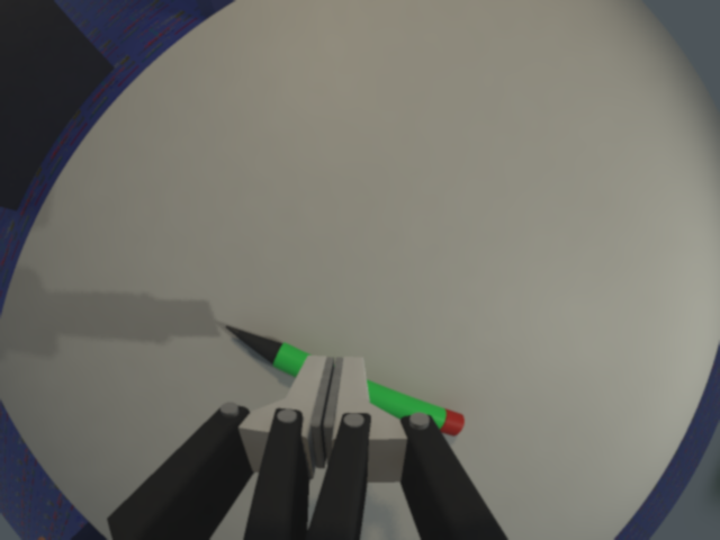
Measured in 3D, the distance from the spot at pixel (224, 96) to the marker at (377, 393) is 21.0 cm.
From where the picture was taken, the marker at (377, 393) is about 14.2 cm away.
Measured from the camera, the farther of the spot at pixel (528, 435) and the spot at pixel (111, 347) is the spot at pixel (528, 435).
